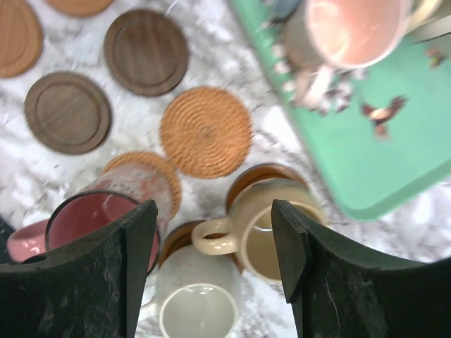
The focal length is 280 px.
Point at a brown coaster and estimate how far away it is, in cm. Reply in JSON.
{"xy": [146, 49], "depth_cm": 29.6}
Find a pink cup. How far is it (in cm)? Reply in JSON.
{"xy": [25, 243], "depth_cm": 22.1}
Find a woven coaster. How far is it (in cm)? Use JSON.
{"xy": [149, 158], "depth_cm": 32.4}
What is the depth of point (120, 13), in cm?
29.1
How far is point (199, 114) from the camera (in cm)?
31.7
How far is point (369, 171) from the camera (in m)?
0.36
